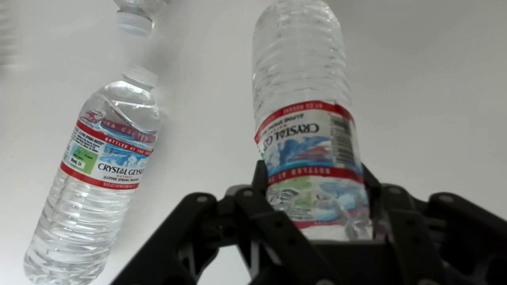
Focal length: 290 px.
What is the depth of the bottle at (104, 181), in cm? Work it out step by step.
True span ≈ 5.9 cm
Edges: (59, 164), (132, 193)
Span in the image = √((132 − 59)² + (193 − 164)²) = 79 px
Distance = focal length × true span / span in the image = 290 × 5.9 / 79 = 21.7 cm
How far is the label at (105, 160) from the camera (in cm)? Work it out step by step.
True span ≈ 5.9 cm
Edges: (68, 145), (141, 175)
Span in the image = √((141 − 68)² + (175 − 145)²) = 79 px
Distance = focal length × true span / span in the image = 290 × 5.9 / 79 = 21.7 cm
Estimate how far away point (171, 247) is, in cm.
9.1
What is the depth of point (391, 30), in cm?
26.9
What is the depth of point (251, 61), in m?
0.277
